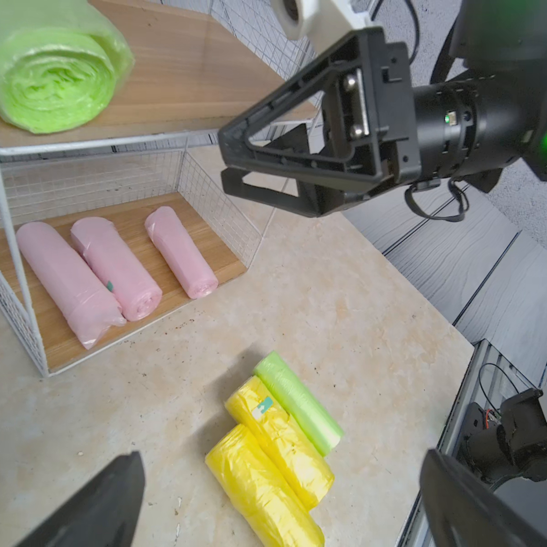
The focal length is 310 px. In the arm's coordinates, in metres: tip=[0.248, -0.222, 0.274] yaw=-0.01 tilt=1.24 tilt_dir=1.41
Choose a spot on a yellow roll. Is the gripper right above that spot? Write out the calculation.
Yellow roll: at (258, 491)
Spot straight below the gripper: (156, 544)
Error right in the picture ≈ 0.079 m
Error up in the picture ≈ 0.037 m
Picture right, in the arm's axes = (cos(yaw), sin(yaw)) = (cos(-0.01), sin(-0.01)) = (1.000, -0.010)
Picture up, in the arm's axes = (-sin(yaw), cos(yaw)) = (0.010, 1.000)
Move = error right × picture right + error up × picture up = 0.079 × (1.000, -0.010) + 0.037 × (0.010, 1.000) = (0.079, 0.036) m
Goal = tip + move = (0.248, -0.222) + (0.079, 0.036) = (0.327, -0.186) m
Length of the move = √(0.079² + 0.036²) = 0.087 m
Lined up (within 0.02 m)? 0.087 ≥ 0.02, so no
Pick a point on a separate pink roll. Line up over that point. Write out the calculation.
Separate pink roll: at (164, 226)
Spot straight below the gripper: (156, 544)
Error right in the picture ≈ -0.076 m, ignoring height (the point only appears right of the landing spot because of the viewpoint)
Error up in the picture ≈ 0.311 m
Picture right, in the arm's axes = (cos(yaw), sin(yaw)) = (cos(-0.01), sin(-0.01)) = (1.000, -0.010)
Picture up, in the arm's axes = (-sin(yaw), cos(yaw)) = (0.010, 1.000)
Move = error right × picture right + error up × picture up = -0.076 × (1.000, -0.010) + 0.311 × (0.010, 1.000) = (-0.073, 0.312) m
Goal = tip + move = (0.248, -0.222) + (-0.073, 0.312) = (0.175, 0.090) m
Length of the move = √((-0.073)² + 0.312²) = 0.320 m
Lined up already (within 0.02 m)? 0.320 ≥ 0.02, so no
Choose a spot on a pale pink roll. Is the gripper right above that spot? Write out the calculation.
Pale pink roll: at (88, 306)
Spot straight below the gripper: (156, 544)
Error right in the picture ≈ -0.118 m
Error up in the picture ≈ 0.169 m
Picture right, in the arm's axes = (cos(yaw), sin(yaw)) = (cos(-0.01), sin(-0.01)) = (1.000, -0.010)
Picture up, in the arm's axes = (-sin(yaw), cos(yaw)) = (0.010, 1.000)
Move = error right × picture right + error up × picture up = -0.118 × (1.000, -0.010) + 0.169 × (0.010, 1.000) = (-0.116, 0.170) m
Goal = tip + move = (0.248, -0.222) + (-0.116, 0.170) = (0.132, -0.052) m
Length of the move = √((-0.116)² + 0.170²) = 0.206 m
Lined up (within 0.02 m)? 0.206 ≥ 0.02, so no
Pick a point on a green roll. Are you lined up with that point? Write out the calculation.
Green roll: at (288, 390)
Spot straight below the gripper: (156, 544)
Error right in the picture ≈ 0.113 m
Error up in the picture ≈ 0.135 m
Picture right, in the arm's axes = (cos(yaw), sin(yaw)) = (cos(-0.01), sin(-0.01)) = (1.000, -0.010)
Picture up, in the arm's axes = (-sin(yaw), cos(yaw)) = (0.010, 1.000)
Move = error right × picture right + error up × picture up = 0.113 × (1.000, -0.010) + 0.135 × (0.010, 1.000) = (0.114, 0.134) m
Goal = tip + move = (0.248, -0.222) + (0.114, 0.134) = (0.362, -0.088) m
Length of the move = √(0.114² + 0.134²) = 0.176 m
Lined up (within 0.02 m)? 0.176 ≥ 0.02, so no
